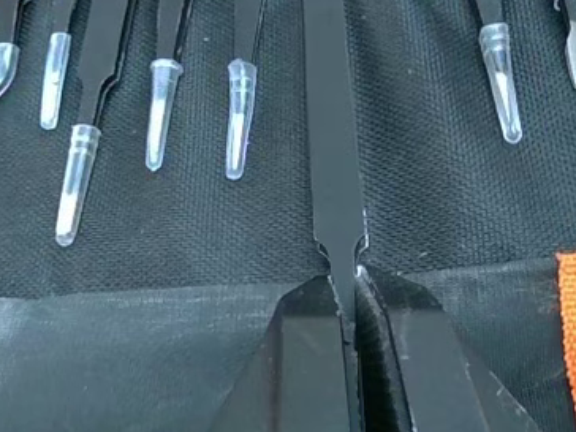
Input: Please report the distance between the lens and pixel (x=483, y=84). Roughly is fine. Reply in plain English.
Output: 5 in.
Input: please estimate depth for pixel (x=396, y=41)
Roughly is fine. Reply in plain English.
Output: Roughly 5 in.
Input: Can you see whether pixel (x=187, y=147) or pixel (x=230, y=356) is farther from the camera? Reply in plain English.
Output: Pixel (x=187, y=147) is further away.
Input: What's the camera's distance to pixel (x=209, y=211)? Roughly is fine. Reply in plain English.
Output: It's about 5 in away.
Input: What depth does the camera see pixel (x=146, y=206) at? Roughly is fine. Reply in plain English.
Output: About 5 in from the camera.
Input: Compute the depth of pixel (x=575, y=212) in camera coordinates. Roughly is fine. Reply in plain English.
Output: 4 in from the camera.
